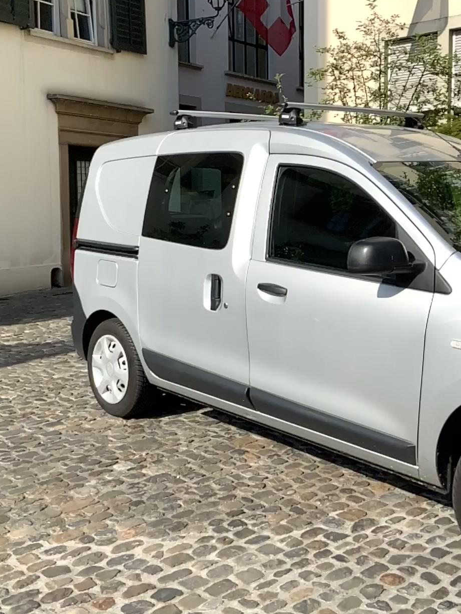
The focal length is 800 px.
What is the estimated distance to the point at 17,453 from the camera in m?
4.32

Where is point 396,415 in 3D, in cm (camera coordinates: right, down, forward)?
(67, 44, 319)

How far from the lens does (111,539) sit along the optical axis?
329 cm

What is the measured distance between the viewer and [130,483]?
12.7 ft

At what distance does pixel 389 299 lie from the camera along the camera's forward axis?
317cm

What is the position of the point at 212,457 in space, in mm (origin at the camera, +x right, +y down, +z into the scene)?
(-89, 771, 4180)

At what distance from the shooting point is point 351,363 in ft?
11.0

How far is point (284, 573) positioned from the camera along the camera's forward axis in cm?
296

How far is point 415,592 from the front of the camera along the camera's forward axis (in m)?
2.79

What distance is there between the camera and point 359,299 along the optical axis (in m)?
3.29

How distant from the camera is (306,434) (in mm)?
4090

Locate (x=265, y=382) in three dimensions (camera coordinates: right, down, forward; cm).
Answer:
(17, 35, 380)
